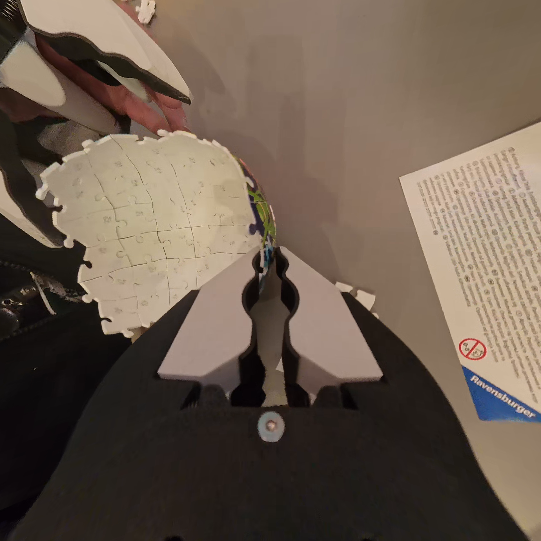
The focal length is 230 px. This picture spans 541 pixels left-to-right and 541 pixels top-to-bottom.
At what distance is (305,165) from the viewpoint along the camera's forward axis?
179 mm

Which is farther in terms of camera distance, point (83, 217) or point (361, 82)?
point (361, 82)

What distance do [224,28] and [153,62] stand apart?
170 mm

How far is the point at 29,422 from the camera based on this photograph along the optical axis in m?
0.215

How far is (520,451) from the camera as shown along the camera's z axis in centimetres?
11.8

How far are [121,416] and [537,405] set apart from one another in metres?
0.186

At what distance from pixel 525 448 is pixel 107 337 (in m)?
0.364

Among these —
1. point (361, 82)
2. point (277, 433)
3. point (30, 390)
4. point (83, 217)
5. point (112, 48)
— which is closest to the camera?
point (277, 433)

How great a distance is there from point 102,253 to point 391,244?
0.614 ft

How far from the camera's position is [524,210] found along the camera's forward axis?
12.2 cm

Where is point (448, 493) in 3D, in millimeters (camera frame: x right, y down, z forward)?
(32, 40, 41)

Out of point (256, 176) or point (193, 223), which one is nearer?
point (193, 223)

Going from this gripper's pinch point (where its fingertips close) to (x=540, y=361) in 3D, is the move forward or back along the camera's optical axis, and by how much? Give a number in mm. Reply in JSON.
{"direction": "back", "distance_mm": 36}

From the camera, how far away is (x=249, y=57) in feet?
0.685

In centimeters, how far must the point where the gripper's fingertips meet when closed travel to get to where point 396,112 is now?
12.5

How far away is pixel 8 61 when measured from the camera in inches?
5.09

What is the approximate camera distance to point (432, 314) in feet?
0.452

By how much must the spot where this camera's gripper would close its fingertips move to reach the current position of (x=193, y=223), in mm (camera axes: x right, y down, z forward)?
(-56, -19, 11)

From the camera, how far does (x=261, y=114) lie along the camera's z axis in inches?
7.87

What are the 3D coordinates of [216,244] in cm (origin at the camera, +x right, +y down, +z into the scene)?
(-3.9, -1.9, 16.4)

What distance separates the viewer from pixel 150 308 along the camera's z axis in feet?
0.508

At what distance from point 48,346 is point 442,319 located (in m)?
0.354

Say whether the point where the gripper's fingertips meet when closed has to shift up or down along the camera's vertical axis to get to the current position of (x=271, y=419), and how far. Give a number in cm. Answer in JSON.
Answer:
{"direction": "down", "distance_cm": 4.9}

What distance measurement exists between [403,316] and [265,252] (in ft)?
0.323

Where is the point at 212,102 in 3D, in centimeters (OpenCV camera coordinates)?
(-5.7, -16.6, 22.5)

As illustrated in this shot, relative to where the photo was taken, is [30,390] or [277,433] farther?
[30,390]

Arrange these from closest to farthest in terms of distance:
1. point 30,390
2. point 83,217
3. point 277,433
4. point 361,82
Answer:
point 277,433 < point 83,217 < point 361,82 < point 30,390
